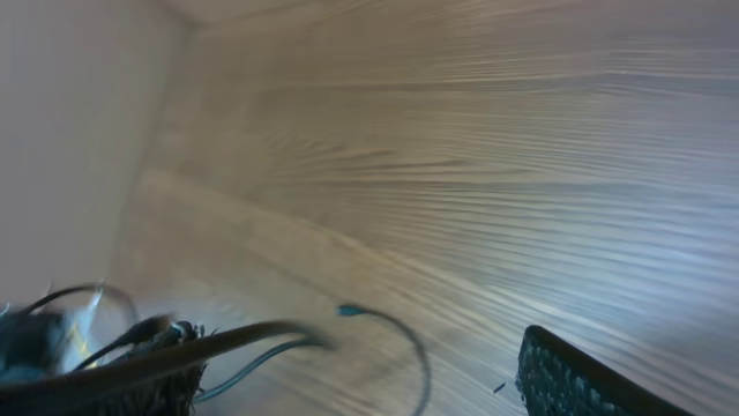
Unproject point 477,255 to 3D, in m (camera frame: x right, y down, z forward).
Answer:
(0.113, 0.050, 0.380)

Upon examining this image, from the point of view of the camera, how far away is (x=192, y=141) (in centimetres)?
81.2

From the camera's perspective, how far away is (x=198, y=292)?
661 mm

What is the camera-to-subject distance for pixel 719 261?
0.890 feet

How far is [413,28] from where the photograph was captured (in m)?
0.50

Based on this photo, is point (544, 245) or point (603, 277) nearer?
point (603, 277)

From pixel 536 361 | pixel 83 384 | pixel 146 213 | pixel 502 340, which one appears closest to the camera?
pixel 83 384

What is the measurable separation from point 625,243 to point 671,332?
7.2 centimetres

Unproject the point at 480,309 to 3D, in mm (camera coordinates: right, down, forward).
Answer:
(112, 100, 365)

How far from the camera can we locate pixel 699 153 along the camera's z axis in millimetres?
293

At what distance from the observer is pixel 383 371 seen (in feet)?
1.35

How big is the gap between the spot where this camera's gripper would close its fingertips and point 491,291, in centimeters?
29.8

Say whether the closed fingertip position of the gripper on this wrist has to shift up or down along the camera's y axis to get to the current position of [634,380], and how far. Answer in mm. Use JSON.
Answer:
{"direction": "down", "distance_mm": 99}

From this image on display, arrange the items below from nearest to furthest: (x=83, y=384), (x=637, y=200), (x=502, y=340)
(x=83, y=384) < (x=637, y=200) < (x=502, y=340)

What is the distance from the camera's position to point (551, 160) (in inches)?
14.12

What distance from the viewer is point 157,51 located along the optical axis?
36.30 inches

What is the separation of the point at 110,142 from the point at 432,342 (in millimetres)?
889

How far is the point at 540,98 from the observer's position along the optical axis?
378mm

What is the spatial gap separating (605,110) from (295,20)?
21.66 inches

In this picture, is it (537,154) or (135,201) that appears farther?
(135,201)

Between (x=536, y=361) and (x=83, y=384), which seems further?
(x=536, y=361)

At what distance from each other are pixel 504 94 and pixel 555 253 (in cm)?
17.8

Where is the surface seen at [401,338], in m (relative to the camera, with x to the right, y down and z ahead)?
(0.038, 0.143, 0.408)

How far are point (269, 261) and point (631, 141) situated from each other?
470 mm

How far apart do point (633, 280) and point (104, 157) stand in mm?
1032

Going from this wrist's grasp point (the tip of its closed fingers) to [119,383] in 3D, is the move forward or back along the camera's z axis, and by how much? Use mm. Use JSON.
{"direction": "back", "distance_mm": 29}

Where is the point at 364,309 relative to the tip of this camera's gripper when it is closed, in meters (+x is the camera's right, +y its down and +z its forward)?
(-0.002, 0.087, 0.351)
